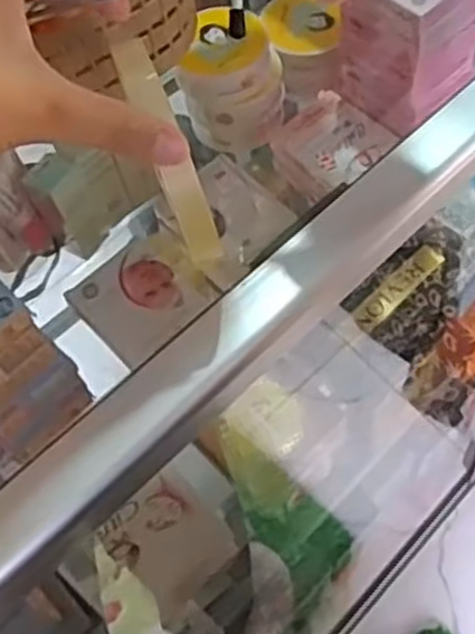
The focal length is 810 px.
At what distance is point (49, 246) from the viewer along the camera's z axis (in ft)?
2.133

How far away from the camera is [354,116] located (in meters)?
0.620

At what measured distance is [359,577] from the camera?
119.6 centimetres

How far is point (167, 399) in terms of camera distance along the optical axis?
1.176 ft

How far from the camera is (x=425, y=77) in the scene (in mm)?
552

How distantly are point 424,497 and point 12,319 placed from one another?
0.821m

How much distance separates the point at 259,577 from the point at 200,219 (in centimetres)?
103.9

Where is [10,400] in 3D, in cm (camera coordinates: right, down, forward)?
(-13.9, 4.8, 53.1)

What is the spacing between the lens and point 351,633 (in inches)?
48.65

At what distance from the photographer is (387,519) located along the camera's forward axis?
119.8cm

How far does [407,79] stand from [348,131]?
7.6 cm

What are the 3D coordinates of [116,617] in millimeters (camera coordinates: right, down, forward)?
(-166, 418, 1257)

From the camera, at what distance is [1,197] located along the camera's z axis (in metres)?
0.583

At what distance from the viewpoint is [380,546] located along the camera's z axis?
1.201 m

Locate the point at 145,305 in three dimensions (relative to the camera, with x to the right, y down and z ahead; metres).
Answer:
(-0.064, -0.011, 0.592)
